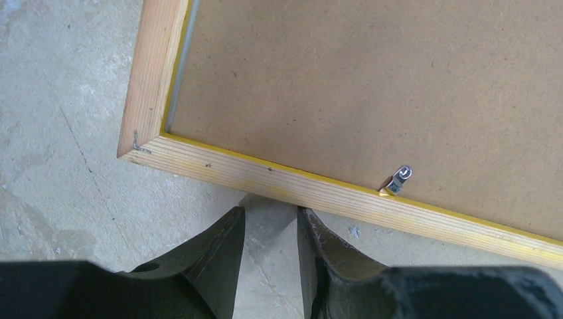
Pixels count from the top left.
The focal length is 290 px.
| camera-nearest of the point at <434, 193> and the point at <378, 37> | The point at <378, 37>. |
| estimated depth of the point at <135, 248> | 149 millimeters. |
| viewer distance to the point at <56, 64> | 119 millimeters. |
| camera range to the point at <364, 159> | 139 millimeters. |
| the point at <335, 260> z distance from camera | 77 millimeters. |
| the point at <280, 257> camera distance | 163 millimeters. |
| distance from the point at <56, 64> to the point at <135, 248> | 93 millimeters. |
